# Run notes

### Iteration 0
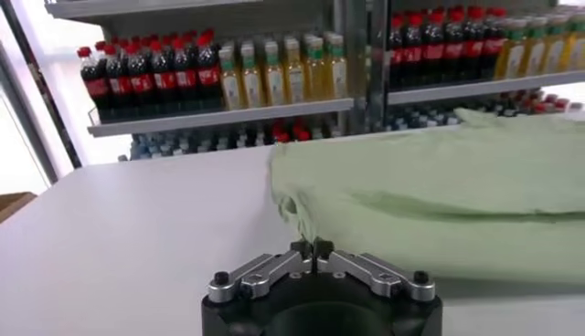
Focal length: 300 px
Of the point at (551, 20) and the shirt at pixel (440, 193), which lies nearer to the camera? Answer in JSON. {"estimate": "shirt at pixel (440, 193)"}

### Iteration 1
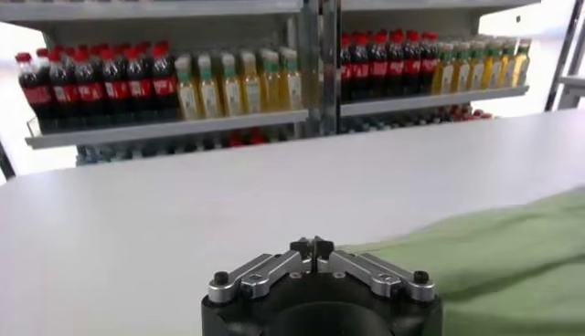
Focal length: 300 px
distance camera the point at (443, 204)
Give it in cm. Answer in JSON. {"estimate_cm": 34.4}
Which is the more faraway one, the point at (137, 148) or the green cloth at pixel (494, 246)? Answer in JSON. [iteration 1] {"estimate": "point at (137, 148)"}
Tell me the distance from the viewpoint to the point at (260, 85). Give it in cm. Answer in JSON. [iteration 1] {"estimate_cm": 103.9}
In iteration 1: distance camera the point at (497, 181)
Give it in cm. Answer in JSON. {"estimate_cm": 39.1}
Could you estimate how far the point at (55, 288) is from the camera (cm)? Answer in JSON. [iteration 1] {"estimate_cm": 24.9}
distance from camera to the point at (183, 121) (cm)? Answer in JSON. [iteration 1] {"estimate_cm": 99.2}
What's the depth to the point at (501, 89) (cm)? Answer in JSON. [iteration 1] {"estimate_cm": 123.8}
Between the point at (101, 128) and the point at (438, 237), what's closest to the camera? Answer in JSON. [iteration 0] {"estimate": "point at (438, 237)"}
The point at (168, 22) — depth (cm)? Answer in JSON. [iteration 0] {"estimate_cm": 117.4}
